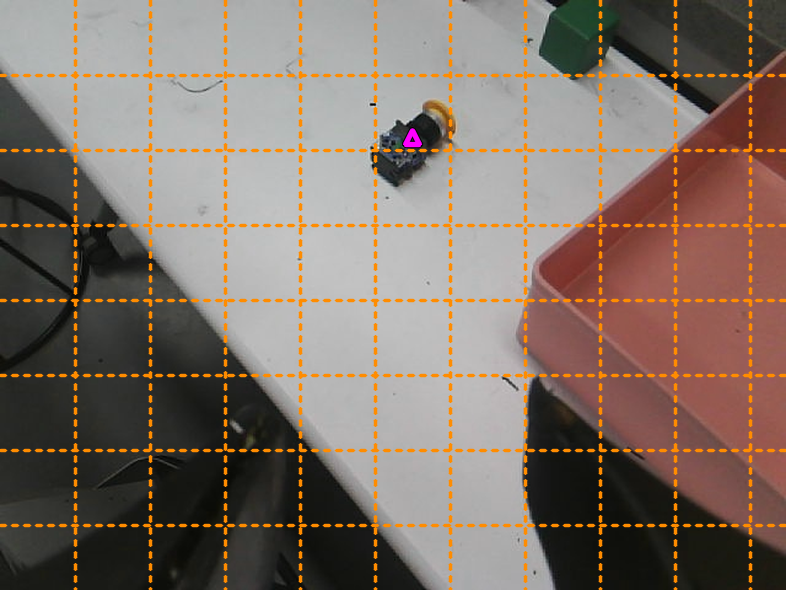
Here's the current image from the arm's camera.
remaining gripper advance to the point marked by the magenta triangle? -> about 432 millimetres
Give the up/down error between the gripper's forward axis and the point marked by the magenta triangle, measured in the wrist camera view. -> up 4 millimetres
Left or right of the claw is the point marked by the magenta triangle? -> right
